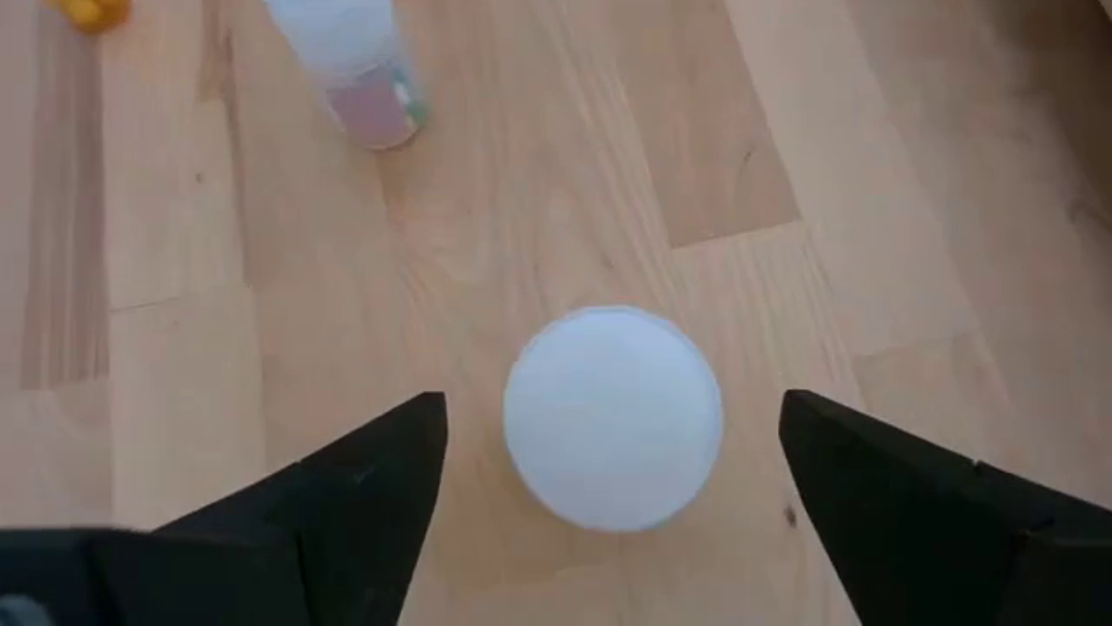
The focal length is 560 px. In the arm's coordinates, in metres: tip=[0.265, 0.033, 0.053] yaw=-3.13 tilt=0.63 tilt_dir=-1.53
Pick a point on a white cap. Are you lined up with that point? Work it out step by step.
White cap: at (612, 407)
Going straight down, the gripper lands at: (612, 412)
Gap right in the image ≈ 0.000 m
Gap up in the image ≈ 0.001 m
Image right, in the arm's axes = (cos(yaw), sin(yaw)) = (cos(-3.13), sin(-3.13)) = (-1.000, -0.012)
Image up, in the arm's axes = (-sin(yaw), cos(yaw)) = (0.012, -1.000)
Move = gap right × image right + gap up × image up = 0.000 × (-1.000, -0.012) + 0.001 × (0.012, -1.000) = (0.000, -0.001) m
Target = tip + move = (0.265, 0.033) + (0.000, -0.001) = (0.265, 0.032) m
Distance to move = √(0.000² + (-0.001)²) = 0.001 m
Lined up (within 0.02 m)? 0.001 < 0.02, so yes
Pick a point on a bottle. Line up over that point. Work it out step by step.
Bottle: at (341, 33)
Going straight down, the gripper lands at: (612, 412)
Gap right in the image ≈ -0.068 m
Gap up in the image ≈ 0.098 m
Image right, in the arm's axes = (cos(yaw), sin(yaw)) = (cos(-3.13), sin(-3.13)) = (-1.000, -0.012)
Image up, in the arm's axes = (-sin(yaw), cos(yaw)) = (0.012, -1.000)
Move = gap right × image right + gap up × image up = -0.068 × (-1.000, -0.012) + 0.098 × (0.012, -1.000) = (0.069, -0.097) m
Target = tip + move = (0.265, 0.033) + (0.069, -0.097) = (0.334, -0.064) m
Distance to move = √(0.069² + (-0.097)²) = 0.119 m
Lined up to begin with (within 0.02 m)? 0.119 ≥ 0.02, so no
